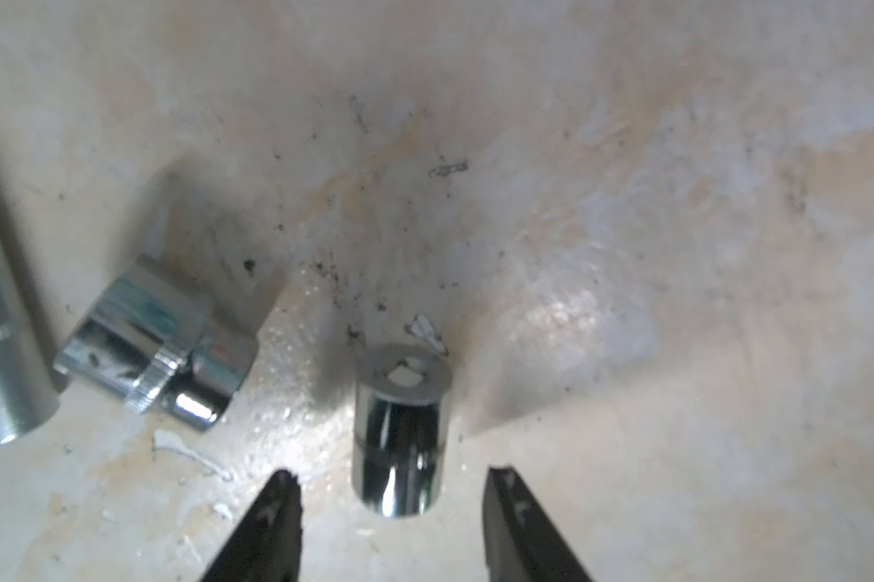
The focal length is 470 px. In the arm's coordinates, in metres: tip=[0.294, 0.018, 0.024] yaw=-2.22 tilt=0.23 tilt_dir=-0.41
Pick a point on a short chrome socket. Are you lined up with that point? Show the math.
Short chrome socket: at (402, 427)
Where the gripper would land: (378, 497)
Offset right in the picture ≈ 0.005 m
Offset up in the picture ≈ 0.017 m
Picture right, in the arm's axes = (cos(yaw), sin(yaw)) = (cos(-2.22), sin(-2.22)) = (-0.605, -0.797)
Picture up, in the arm's axes = (-sin(yaw), cos(yaw)) = (0.797, -0.605)
Move = offset right · picture right + offset up · picture up = 0.005 · (-0.605, -0.797) + 0.017 · (0.797, -0.605) = (0.011, -0.014) m
Goal = tip + move = (0.294, 0.018) + (0.011, -0.014) = (0.305, 0.004) m
Distance to move = √(0.011² + (-0.014)²) = 0.018 m
Lined up (within 0.02 m)? 0.018 < 0.02, so yes
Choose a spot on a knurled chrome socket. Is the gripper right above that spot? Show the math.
Knurled chrome socket: at (162, 350)
Where the gripper would land: (378, 497)
Offset right in the picture ≈ -0.040 m
Offset up in the picture ≈ 0.031 m
Picture right, in the arm's axes = (cos(yaw), sin(yaw)) = (cos(-2.22), sin(-2.22)) = (-0.605, -0.797)
Picture up, in the arm's axes = (-sin(yaw), cos(yaw)) = (0.797, -0.605)
Move = offset right · picture right + offset up · picture up = -0.040 · (-0.605, -0.797) + 0.031 · (0.797, -0.605) = (0.049, 0.013) m
Goal = tip + move = (0.294, 0.018) + (0.049, 0.013) = (0.343, 0.031) m
Distance to move = √(0.049² + 0.013²) = 0.051 m
Lined up (within 0.02 m)? 0.051 ≥ 0.02, so no
